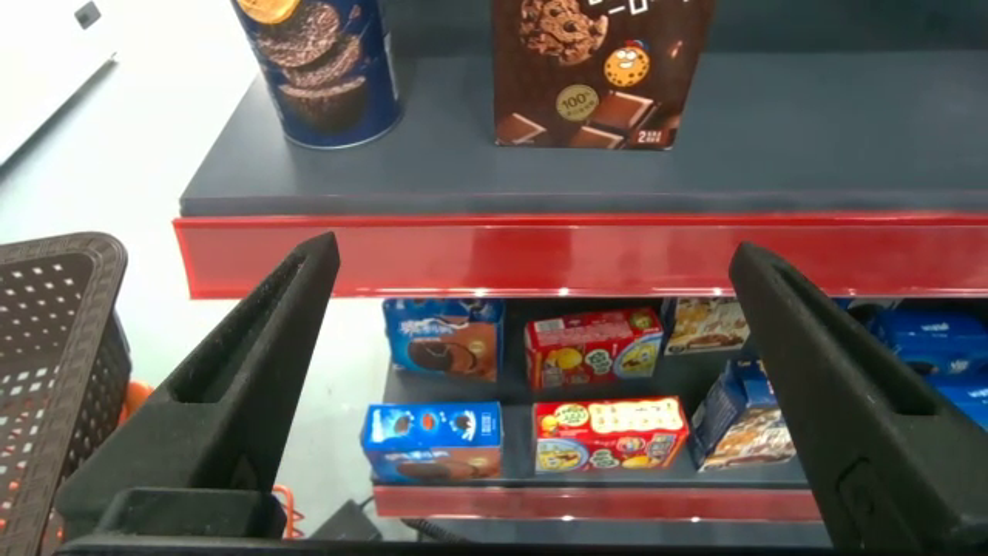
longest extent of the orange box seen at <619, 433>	141 millimeters
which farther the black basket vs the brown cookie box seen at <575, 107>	the black basket
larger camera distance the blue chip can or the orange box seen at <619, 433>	the orange box
